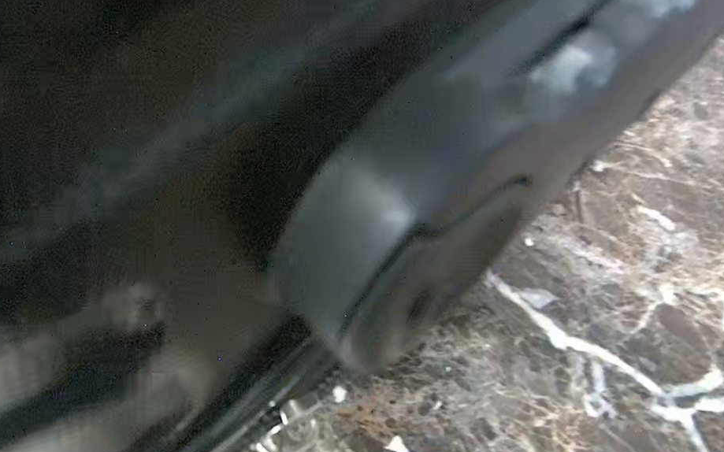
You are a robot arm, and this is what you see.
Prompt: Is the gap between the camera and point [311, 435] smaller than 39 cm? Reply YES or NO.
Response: YES

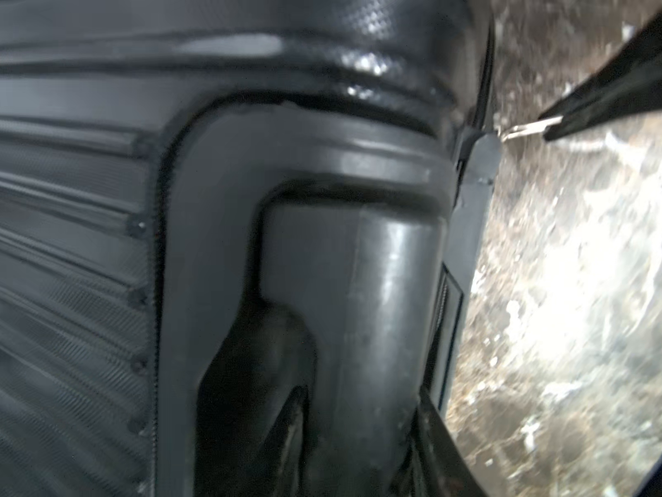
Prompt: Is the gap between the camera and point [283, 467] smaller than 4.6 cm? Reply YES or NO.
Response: NO

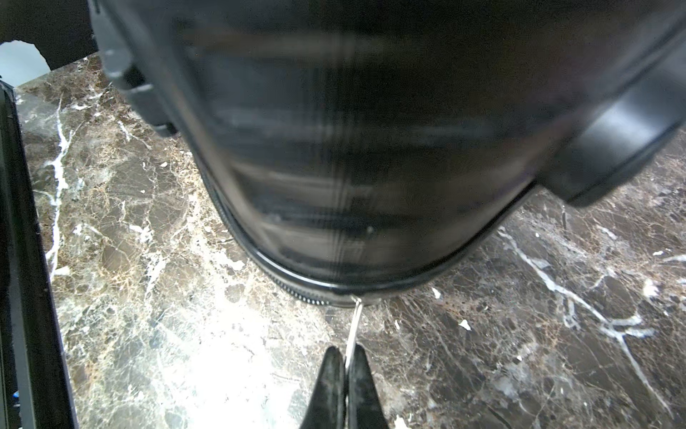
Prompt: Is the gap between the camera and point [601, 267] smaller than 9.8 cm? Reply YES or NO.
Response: NO

